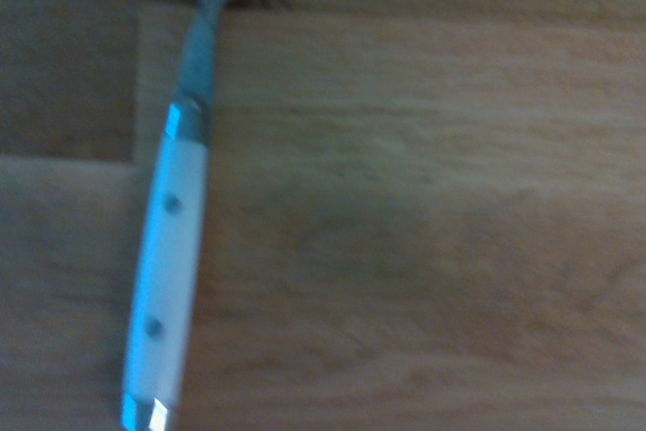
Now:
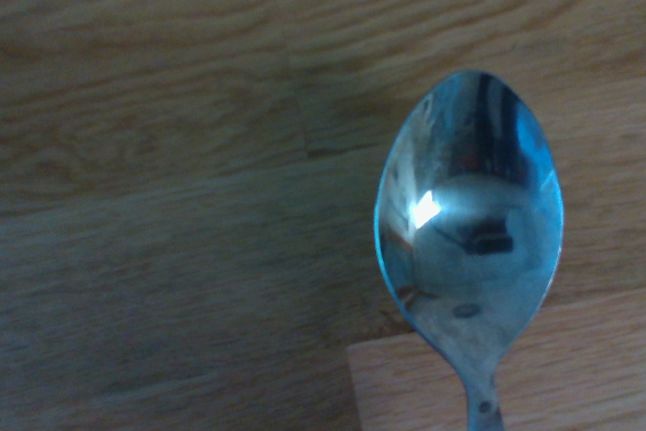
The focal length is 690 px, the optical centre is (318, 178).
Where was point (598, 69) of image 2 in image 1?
out of view
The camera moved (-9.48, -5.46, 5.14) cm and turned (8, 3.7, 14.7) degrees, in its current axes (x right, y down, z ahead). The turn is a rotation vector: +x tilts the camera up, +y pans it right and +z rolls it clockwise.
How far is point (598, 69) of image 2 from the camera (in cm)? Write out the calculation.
In image 1: out of view, so can't triangulate
Depth by eye ≈ 19.6 cm
